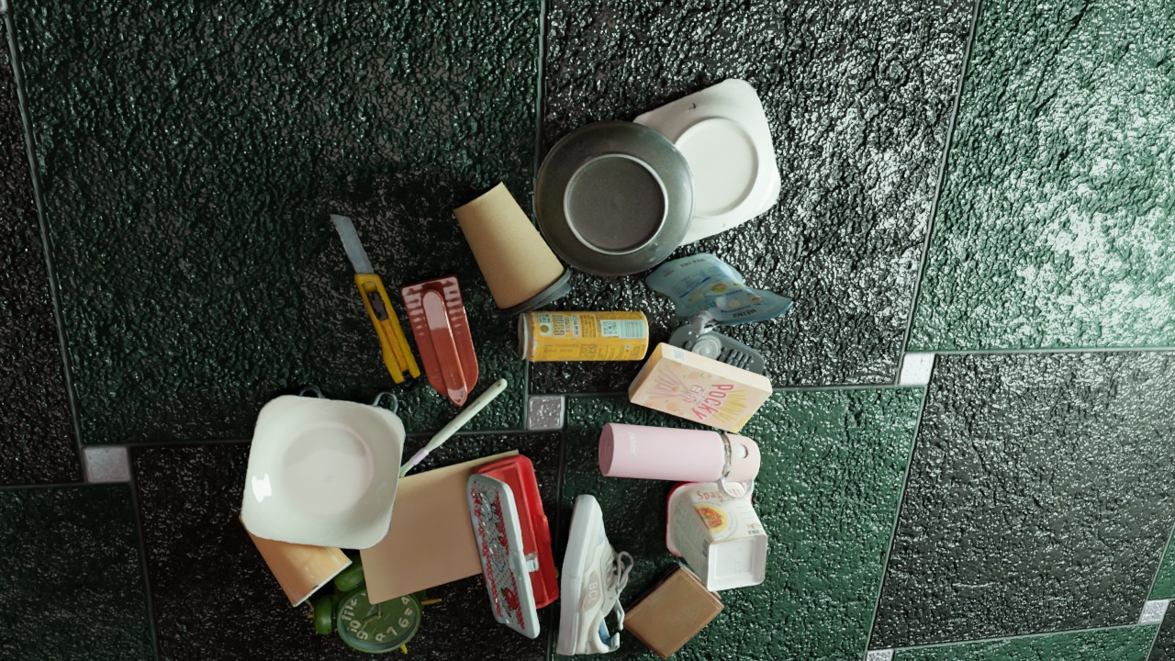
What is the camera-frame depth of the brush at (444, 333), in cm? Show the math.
Edges: (427, 280), (459, 406)
Actual size across the line of sight ~ 14.4 cm
Size in the image = sqrt((459 - 427)**2 + (406 - 280)**2) = 130 px
Focal length ~ 840 px
Distance from the camera = focal length * actual size / size in the image = 840 * 14.4 / 130 = 93.0 cm
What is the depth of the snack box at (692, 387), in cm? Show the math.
Edges: (640, 370), (758, 409)
Actual size across the line of sight ~ 15.3 cm
Size in the image = sqrt((758 - 640)**2 + (409 - 370)**2) = 124 px
Distance from the camera = focal length * actual size / size in the image = 840 * 15.3 / 124 = 103.6 cm
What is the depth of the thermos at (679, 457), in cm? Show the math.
Edges: (598, 448), (760, 461)
Actual size across the line of sight ~ 20.4 cm
Size in the image = sqrt((760 - 598)**2 + (461 - 448)**2) = 163 px
Distance from the camera = focal length * actual size / size in the image = 840 * 20.4 / 163 = 105.1 cm
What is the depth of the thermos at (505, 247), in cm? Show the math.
Edges: (478, 195), (543, 306)
Actual size across the line of sight ~ 13.8 cm
Size in the image = sqrt((543 - 478)**2 + (306 - 195)**2) = 129 px
Distance from the camera = focal length * actual size / size in the image = 840 * 13.8 / 129 = 89.9 cm
